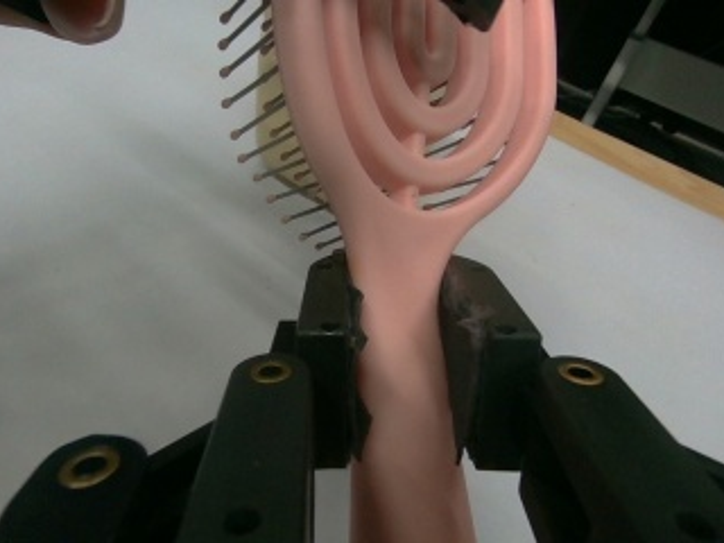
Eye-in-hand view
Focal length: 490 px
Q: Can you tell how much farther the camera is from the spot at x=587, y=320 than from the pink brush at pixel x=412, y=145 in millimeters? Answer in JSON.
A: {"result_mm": 155}
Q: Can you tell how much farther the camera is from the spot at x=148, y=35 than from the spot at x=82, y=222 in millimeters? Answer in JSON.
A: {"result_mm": 142}
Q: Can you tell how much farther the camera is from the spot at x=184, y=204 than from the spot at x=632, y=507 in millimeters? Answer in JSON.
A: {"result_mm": 201}
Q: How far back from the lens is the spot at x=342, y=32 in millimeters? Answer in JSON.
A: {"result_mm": 83}
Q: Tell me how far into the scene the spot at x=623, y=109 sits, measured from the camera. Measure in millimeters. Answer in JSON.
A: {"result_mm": 1652}
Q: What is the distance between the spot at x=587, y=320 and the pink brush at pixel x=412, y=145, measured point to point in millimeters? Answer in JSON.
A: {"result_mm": 192}
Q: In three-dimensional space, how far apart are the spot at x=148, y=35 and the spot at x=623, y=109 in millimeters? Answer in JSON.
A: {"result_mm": 1683}
